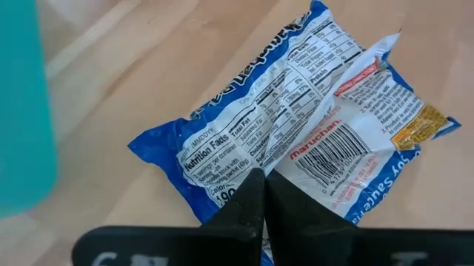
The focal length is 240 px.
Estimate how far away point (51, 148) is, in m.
0.130
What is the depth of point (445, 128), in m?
0.121
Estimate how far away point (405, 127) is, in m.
0.116
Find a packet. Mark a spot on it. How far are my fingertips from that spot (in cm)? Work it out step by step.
Where the fingertips would meet: pixel (261, 177), depth ≈ 11.0 cm
Packet: pixel (318, 115), depth ≈ 11.7 cm
Ahead = object depth - fingertip depth = 11.7 - 11.0 = 0.7 cm
Right of the fingertips ≈ 2.9 cm
Down from the fingertips ≈ -2.9 cm
Total distance = √(ahead² + right² + down²) = √(0.7² + 2.9² + (-2.9)²) = 4.2 cm
